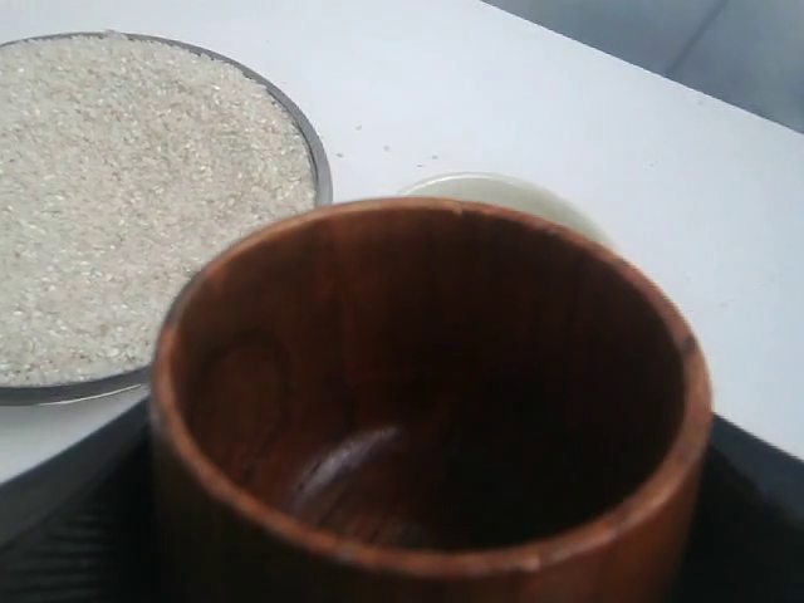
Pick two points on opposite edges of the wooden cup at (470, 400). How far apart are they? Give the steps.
Physical size ≈ 7.0 cm
Endpoints: (151, 400), (709, 400)
Size in the image = 709 - 151 = 558 px
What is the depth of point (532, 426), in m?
0.12
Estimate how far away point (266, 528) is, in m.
0.06
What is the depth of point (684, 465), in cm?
7.2
